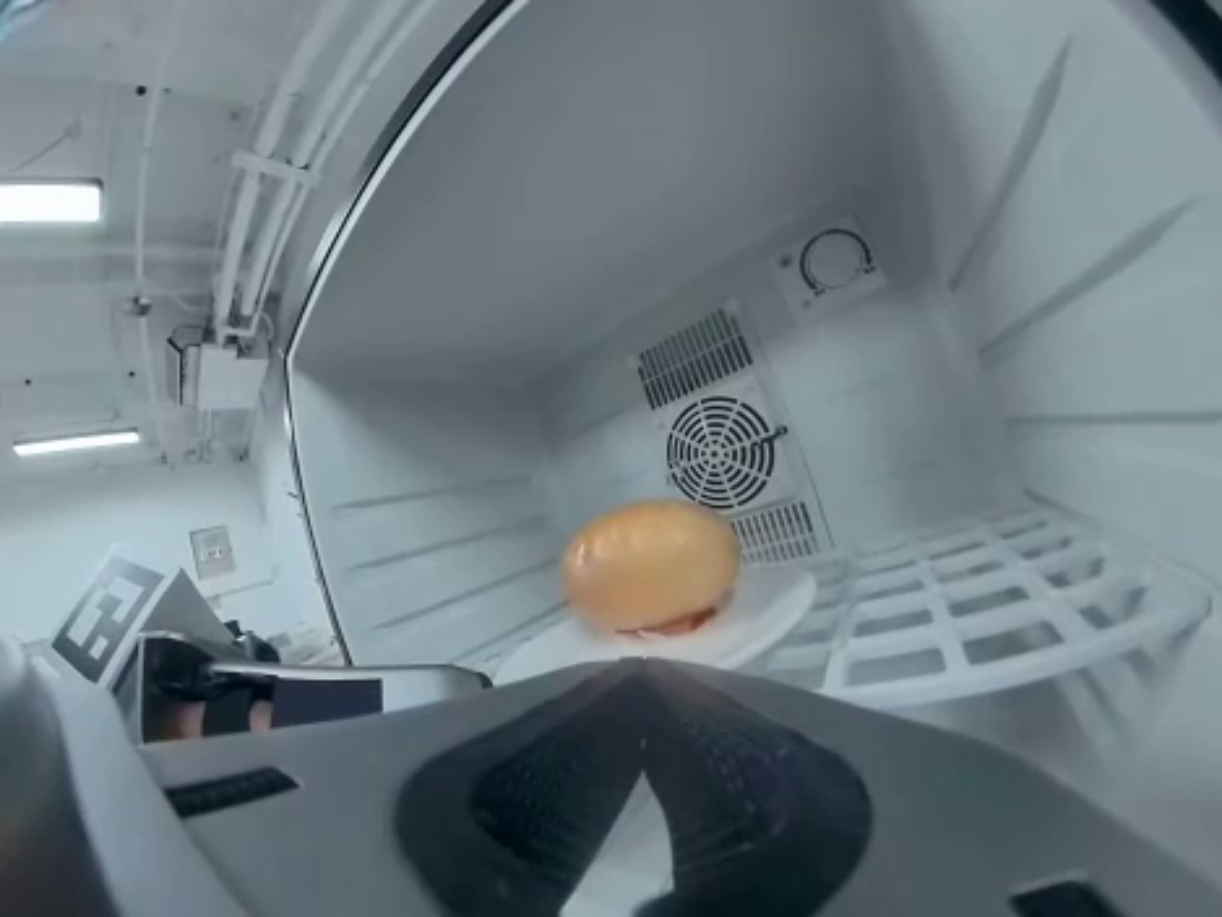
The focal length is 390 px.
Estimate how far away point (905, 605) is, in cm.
13.1
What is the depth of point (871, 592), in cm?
15.5
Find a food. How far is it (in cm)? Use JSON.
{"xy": [650, 566], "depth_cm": 15.3}
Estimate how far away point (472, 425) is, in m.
0.317
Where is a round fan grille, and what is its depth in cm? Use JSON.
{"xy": [720, 449], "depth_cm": 28.0}
